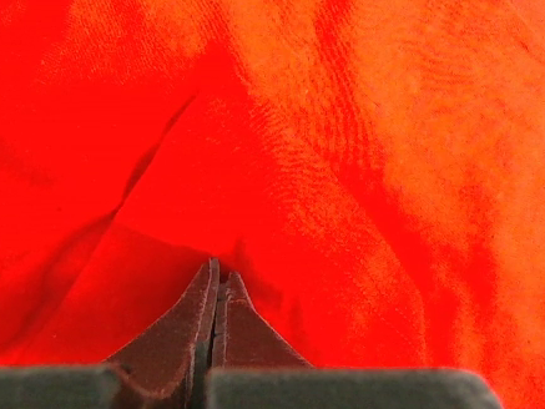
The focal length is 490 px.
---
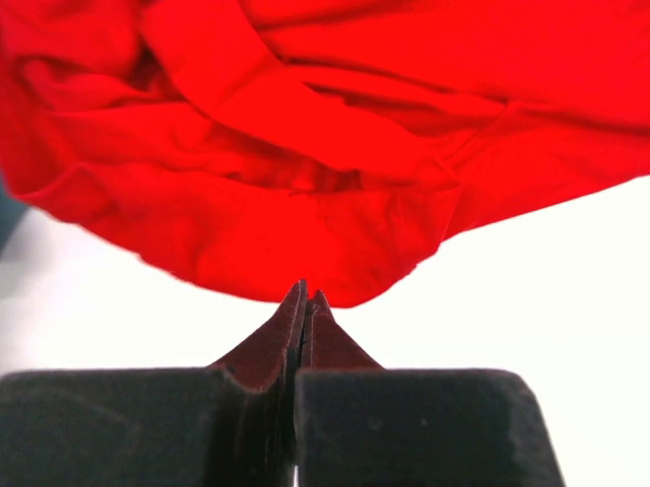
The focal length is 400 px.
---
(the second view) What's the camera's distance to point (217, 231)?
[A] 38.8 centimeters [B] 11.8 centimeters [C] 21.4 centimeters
C
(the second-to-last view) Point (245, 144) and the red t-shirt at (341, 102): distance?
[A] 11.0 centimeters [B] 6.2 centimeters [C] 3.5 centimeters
C
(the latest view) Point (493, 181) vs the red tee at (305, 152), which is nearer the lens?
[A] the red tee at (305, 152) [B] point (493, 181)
A
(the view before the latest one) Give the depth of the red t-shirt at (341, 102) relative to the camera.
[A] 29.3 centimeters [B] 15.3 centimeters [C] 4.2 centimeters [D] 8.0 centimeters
B
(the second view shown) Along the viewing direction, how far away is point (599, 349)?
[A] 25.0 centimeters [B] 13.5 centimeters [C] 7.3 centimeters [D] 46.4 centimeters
A
